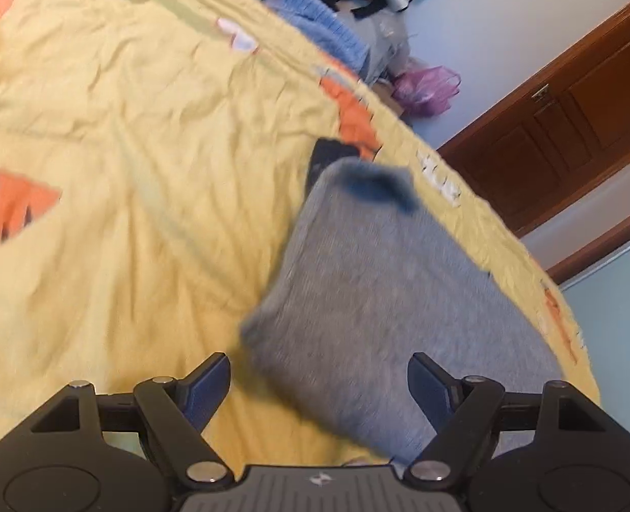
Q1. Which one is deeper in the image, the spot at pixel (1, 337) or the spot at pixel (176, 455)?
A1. The spot at pixel (1, 337) is farther.

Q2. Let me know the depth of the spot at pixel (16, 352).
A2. Around 10.0cm.

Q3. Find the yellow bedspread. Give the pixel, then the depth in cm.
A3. (95, 143), 16.7cm

